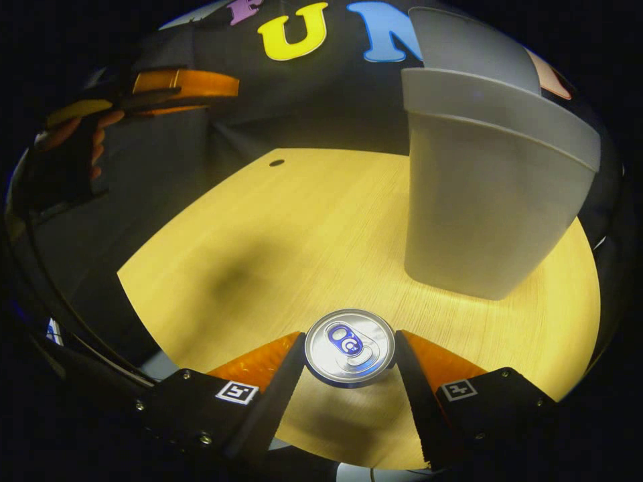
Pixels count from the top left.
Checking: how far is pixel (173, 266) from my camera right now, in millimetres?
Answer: Pixel (173, 266) sits about 430 millimetres away.
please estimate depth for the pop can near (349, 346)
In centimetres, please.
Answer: 12.3 centimetres, roughly.
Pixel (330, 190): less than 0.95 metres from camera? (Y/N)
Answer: Y
